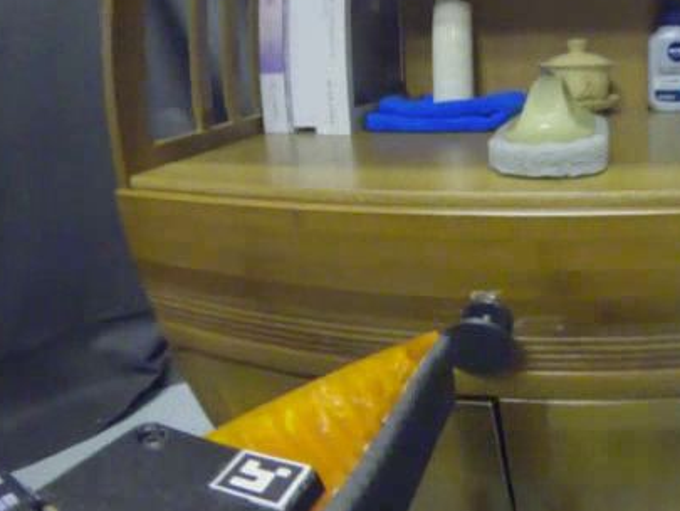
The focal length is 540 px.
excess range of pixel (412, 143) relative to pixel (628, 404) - 130 millimeters
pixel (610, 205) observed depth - 249 millimeters
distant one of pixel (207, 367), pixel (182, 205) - pixel (207, 367)
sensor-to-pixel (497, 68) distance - 565 millimeters
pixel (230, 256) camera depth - 367 millimeters
